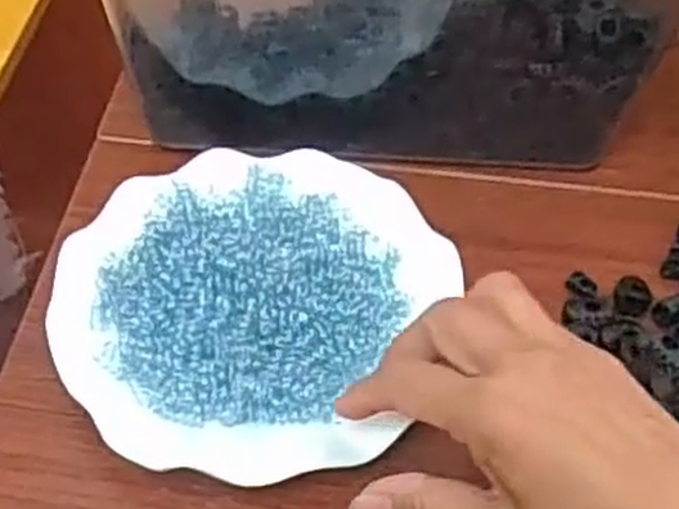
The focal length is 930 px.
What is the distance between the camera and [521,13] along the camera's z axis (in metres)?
0.450

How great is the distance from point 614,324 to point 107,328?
0.765 ft

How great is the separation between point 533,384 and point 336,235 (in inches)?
6.72

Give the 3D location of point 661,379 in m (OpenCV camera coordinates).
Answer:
(0.142, 0.056, 0.420)

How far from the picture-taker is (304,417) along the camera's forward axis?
390mm

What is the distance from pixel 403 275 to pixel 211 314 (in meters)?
0.095

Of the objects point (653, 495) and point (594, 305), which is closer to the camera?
point (653, 495)

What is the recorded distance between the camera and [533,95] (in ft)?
1.558

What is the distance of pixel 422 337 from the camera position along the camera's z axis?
352 mm

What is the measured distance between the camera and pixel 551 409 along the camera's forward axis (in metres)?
0.297

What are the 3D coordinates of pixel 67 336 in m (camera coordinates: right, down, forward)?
(-0.120, 0.036, 0.399)

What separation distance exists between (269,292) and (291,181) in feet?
0.270

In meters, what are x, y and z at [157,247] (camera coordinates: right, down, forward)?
(-0.085, -0.003, 0.428)

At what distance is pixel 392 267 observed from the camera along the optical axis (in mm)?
445

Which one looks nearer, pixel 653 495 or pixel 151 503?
pixel 653 495

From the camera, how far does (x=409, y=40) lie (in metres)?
0.457

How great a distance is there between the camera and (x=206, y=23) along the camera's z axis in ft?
1.774

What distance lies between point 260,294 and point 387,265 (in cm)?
6.8

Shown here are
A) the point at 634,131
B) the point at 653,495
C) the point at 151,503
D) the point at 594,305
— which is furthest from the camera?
the point at 634,131

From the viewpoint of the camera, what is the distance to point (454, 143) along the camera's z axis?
1.642 ft

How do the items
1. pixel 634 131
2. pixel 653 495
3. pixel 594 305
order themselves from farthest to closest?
pixel 634 131
pixel 594 305
pixel 653 495

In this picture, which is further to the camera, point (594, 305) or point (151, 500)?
point (594, 305)
